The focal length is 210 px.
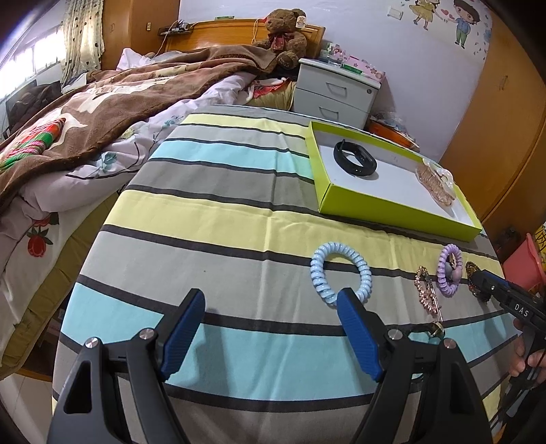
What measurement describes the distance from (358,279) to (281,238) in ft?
0.231

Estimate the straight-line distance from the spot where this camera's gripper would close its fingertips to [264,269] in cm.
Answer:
2.1

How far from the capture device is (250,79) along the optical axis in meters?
0.731

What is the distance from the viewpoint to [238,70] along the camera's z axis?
635 millimetres

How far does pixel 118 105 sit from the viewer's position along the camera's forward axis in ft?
1.311

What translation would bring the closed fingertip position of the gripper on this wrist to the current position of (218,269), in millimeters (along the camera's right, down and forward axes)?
(-35, -11, 12)

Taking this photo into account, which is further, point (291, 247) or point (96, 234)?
point (96, 234)

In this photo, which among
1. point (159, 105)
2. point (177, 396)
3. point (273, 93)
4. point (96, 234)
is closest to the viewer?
point (177, 396)

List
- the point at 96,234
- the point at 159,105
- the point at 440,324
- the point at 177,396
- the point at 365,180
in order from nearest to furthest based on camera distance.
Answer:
the point at 177,396, the point at 440,324, the point at 365,180, the point at 96,234, the point at 159,105

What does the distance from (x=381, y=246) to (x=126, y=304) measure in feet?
0.709

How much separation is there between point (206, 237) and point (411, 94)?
1.509m

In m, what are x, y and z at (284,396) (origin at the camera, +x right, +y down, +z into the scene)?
(0.009, 0.094, 0.097)

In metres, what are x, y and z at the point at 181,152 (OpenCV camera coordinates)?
(-0.105, -0.098, 0.221)

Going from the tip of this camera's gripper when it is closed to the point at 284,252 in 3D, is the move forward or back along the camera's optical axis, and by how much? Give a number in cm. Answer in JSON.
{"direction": "forward", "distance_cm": 2.8}

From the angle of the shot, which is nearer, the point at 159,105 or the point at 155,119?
the point at 155,119

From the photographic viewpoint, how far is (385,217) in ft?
0.608

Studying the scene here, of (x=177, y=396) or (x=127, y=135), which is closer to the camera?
(x=177, y=396)

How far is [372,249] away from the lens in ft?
0.573

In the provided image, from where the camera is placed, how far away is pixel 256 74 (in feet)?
2.487

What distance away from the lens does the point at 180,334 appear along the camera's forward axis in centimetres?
7.7

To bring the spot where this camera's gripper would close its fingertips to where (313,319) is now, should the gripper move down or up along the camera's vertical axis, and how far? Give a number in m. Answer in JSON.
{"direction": "down", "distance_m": 0.022}

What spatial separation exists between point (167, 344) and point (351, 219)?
7.21 inches

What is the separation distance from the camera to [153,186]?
0.181m

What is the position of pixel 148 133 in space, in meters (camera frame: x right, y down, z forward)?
(-0.270, -0.228, 0.372)

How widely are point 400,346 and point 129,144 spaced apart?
1.636 ft

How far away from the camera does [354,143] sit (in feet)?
0.860

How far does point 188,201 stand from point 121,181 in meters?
0.309
